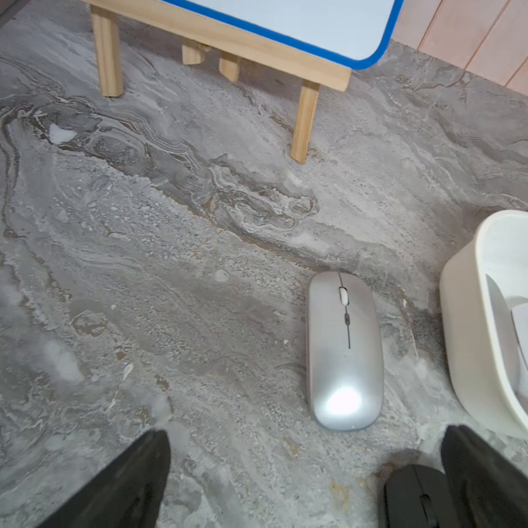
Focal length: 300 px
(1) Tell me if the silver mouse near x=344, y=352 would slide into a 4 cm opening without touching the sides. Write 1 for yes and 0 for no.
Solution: 0
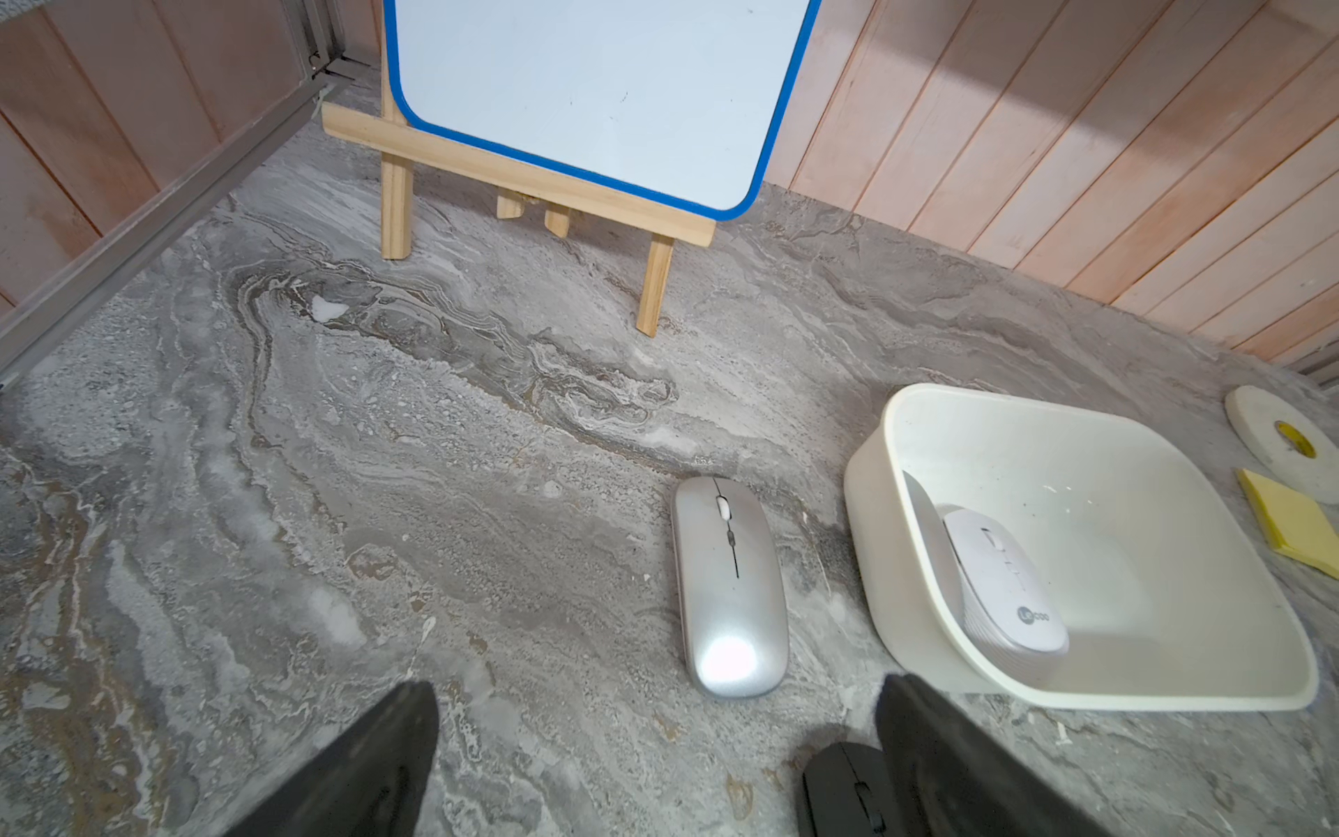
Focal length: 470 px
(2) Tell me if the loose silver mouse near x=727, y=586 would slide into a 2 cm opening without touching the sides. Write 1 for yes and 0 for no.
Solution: 0
